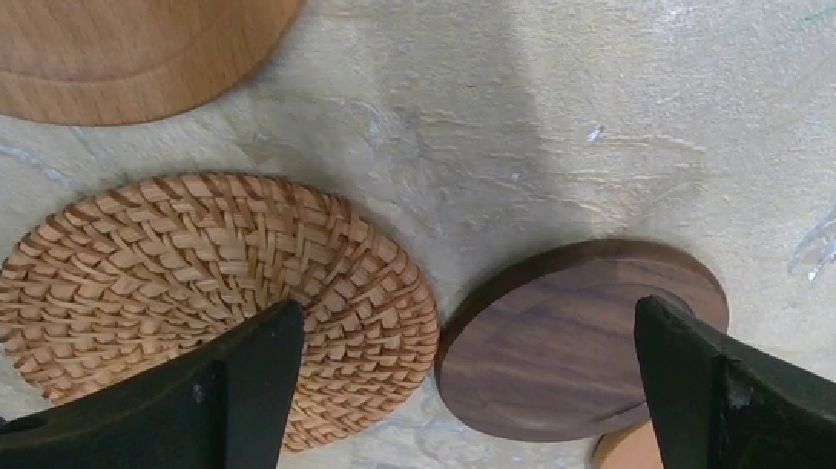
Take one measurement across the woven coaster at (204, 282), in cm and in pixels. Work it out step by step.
Real span ≈ 10.3 cm
Edges: (7, 258), (438, 345)
Span in the image = √((438 - 7)² + (345 - 258)²) = 440 px
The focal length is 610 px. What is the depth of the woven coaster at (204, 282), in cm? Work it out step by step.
Depth = focal length × real span / span in the image = 610 × 10.3 / 440 = 14.3 cm
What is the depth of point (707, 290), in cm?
16.8
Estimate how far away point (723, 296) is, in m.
0.173
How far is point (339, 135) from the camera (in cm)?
12.7
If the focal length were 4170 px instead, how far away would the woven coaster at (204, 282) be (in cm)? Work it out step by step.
Depth = focal length × real span / span in the image = 4170 × 10.3 / 440 = 97.6 cm
